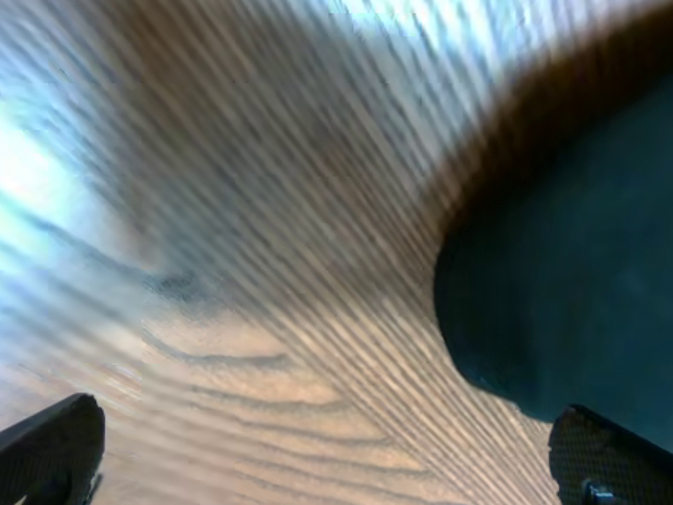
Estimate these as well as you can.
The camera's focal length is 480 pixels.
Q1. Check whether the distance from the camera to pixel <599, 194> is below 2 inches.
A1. No

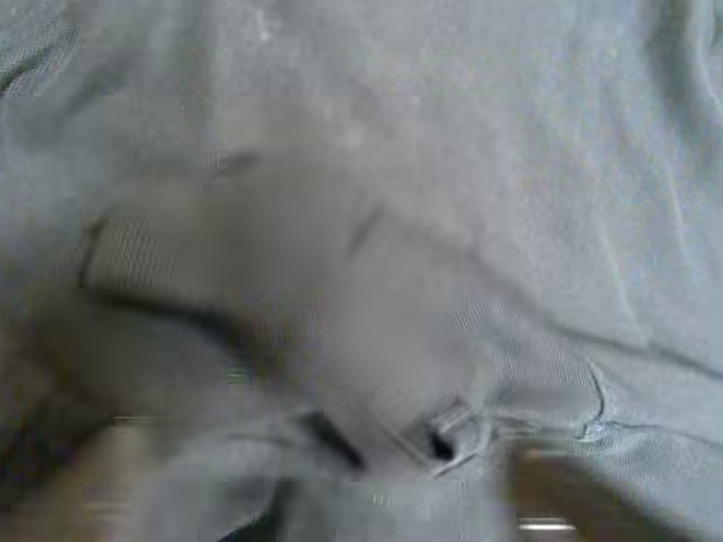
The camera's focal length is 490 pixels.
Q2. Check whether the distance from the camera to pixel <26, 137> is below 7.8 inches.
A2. Yes

